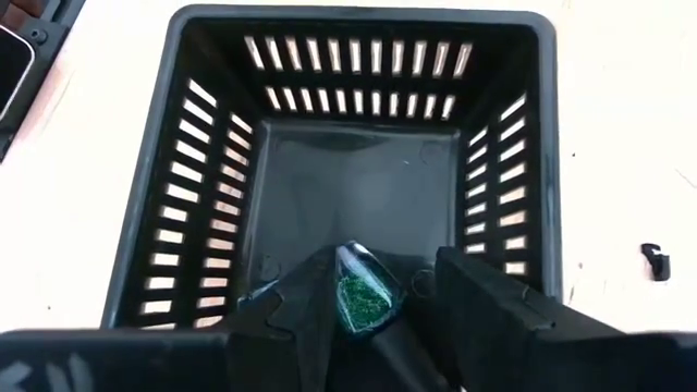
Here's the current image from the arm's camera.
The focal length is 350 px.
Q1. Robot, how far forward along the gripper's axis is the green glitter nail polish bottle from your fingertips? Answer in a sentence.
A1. To be level with the green glitter nail polish bottle, the gripper must still advance 0.3 in.

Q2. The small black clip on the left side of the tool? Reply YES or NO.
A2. NO.

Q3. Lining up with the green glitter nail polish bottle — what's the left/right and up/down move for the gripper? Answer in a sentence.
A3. Aligning the claw with the green glitter nail polish bottle in the end effector's frame takes 0.2 in left and 0.7 in down.

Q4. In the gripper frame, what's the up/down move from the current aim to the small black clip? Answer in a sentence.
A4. In the end effector frame, the vertical misalignment between the approach axis and the small black clip is 0.5 in down.

